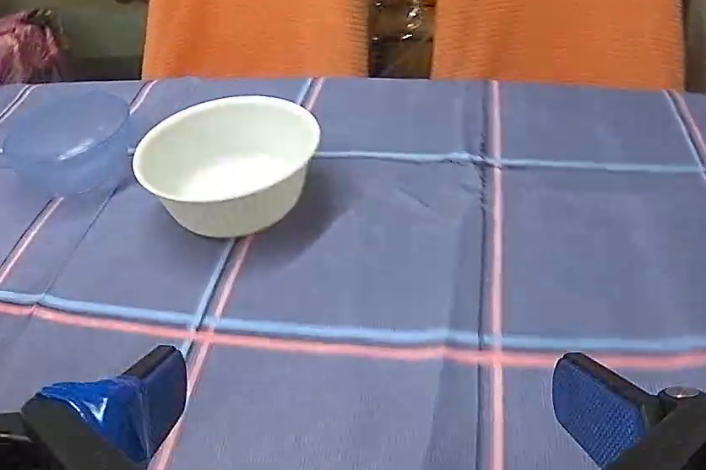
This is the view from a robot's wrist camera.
Prompt: To tow the white bowl seen at x=225, y=164 toward the nearer side edge of the picture, do you pull it right?
Response: No.

Prompt: Would the centre of the photo get closer to the white bowl seen at x=225, y=164 if the white bowl seen at x=225, y=164 were nudged slightly leftward?
Response: No.

